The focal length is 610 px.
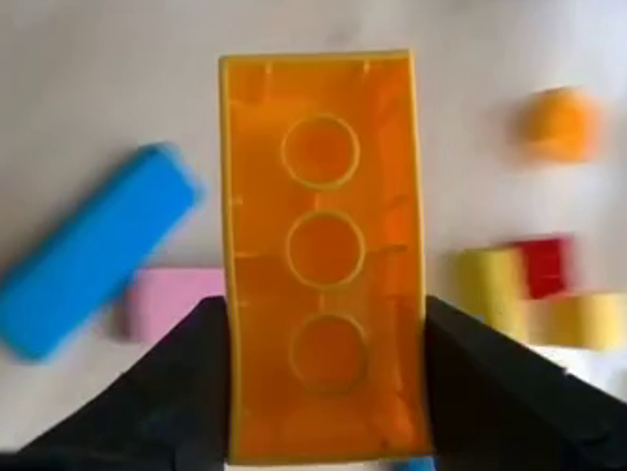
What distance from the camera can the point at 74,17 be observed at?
18.6cm

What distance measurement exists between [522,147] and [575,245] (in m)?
0.080

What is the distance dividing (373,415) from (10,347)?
119 millimetres

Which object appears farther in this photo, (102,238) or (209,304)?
(102,238)

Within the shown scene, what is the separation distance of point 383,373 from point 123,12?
6.23 inches

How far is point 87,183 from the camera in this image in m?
0.188

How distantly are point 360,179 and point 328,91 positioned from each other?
0.052ft

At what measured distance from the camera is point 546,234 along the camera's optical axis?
370 mm

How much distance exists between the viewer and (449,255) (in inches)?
12.20

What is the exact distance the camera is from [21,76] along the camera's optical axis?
17.5cm

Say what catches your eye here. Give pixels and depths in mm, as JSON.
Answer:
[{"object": "orange brick", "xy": [319, 255], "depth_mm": 97}]

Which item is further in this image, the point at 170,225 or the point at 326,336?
the point at 170,225

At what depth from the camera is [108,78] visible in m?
0.194

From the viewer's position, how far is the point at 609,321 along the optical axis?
353 millimetres

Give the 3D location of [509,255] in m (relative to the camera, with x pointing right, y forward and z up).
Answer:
(0.092, 0.299, -0.009)

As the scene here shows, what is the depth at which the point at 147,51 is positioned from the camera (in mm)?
203

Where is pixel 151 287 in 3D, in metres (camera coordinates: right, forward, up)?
(-0.051, 0.187, -0.016)

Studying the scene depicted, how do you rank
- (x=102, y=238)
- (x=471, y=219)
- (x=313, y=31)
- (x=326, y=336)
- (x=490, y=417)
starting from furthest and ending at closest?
(x=471, y=219) > (x=313, y=31) > (x=102, y=238) > (x=326, y=336) > (x=490, y=417)
